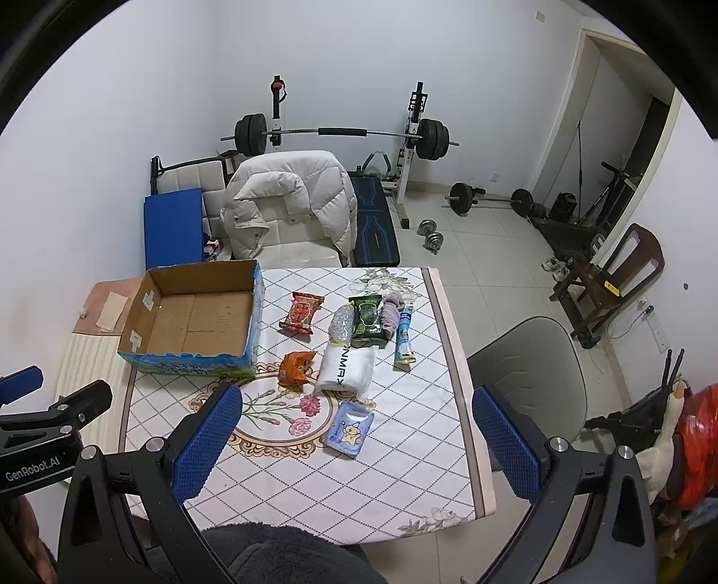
closest between the spot at pixel (x=273, y=477) and the spot at pixel (x=278, y=373): the spot at pixel (x=273, y=477)
proximity winner the spot at pixel (x=181, y=392) vs the spot at pixel (x=282, y=285): the spot at pixel (x=181, y=392)
true distance the spot at pixel (x=181, y=392) to the spot at pixel (x=282, y=285): 14.9in
the spot at pixel (x=398, y=347) vs the spot at pixel (x=132, y=182) closest: the spot at pixel (x=398, y=347)
distance from camera to the spot at pixel (x=143, y=402): 18.9in
estimated 3D distance, the spot at pixel (x=398, y=347) to the spot at pixel (x=273, y=477): 15.3in
